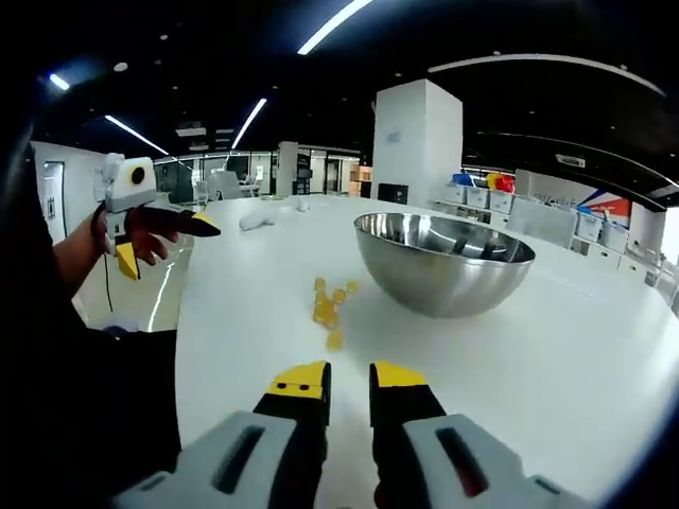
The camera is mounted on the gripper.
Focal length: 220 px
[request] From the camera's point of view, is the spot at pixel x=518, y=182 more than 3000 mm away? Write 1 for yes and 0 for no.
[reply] 1
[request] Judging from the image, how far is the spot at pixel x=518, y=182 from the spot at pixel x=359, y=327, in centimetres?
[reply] 875.4 cm.
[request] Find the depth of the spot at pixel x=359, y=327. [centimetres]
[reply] 20.8 cm.
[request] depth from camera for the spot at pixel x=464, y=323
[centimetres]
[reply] 21.1 cm.
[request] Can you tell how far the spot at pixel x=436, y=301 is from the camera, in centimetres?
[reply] 16.7 cm.
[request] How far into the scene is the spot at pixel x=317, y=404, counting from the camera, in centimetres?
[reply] 6.2 cm.
